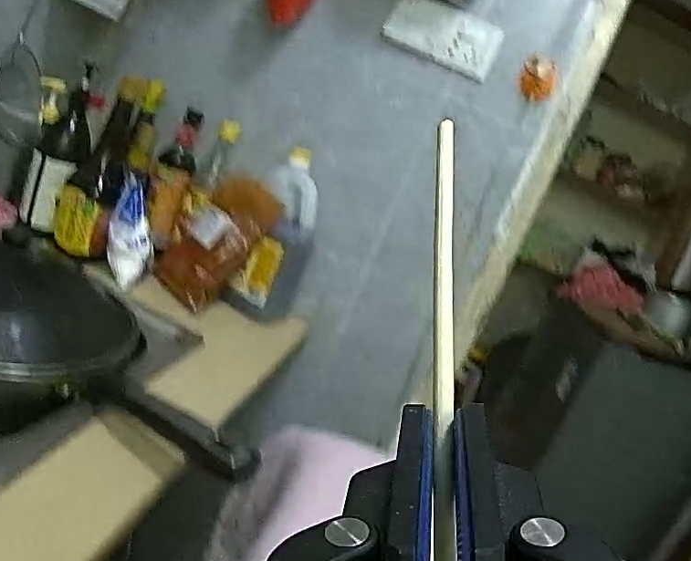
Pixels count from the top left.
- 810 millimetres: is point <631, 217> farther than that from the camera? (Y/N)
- Y
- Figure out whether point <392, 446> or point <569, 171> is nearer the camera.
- Point <392, 446>
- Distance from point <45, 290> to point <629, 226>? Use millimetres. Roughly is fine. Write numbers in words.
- Two thousand sixty-eight millimetres
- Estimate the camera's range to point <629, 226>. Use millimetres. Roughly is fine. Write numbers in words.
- One thousand nine hundred ninety-nine millimetres
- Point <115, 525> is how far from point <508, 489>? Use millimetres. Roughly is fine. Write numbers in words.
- Three hundred sixty-one millimetres
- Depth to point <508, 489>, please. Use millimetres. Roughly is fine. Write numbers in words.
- Eighty-eight millimetres
